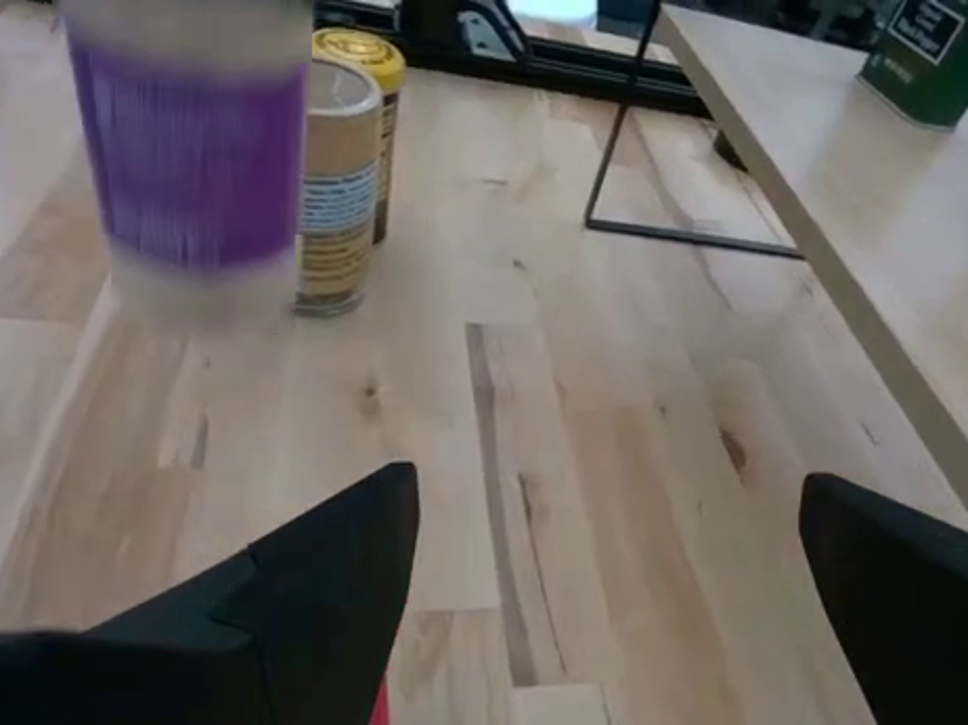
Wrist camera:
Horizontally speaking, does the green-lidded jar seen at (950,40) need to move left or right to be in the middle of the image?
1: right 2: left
2
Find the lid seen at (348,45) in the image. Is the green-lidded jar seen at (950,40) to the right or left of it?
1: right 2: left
1
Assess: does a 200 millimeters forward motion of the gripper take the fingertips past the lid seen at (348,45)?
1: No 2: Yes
1
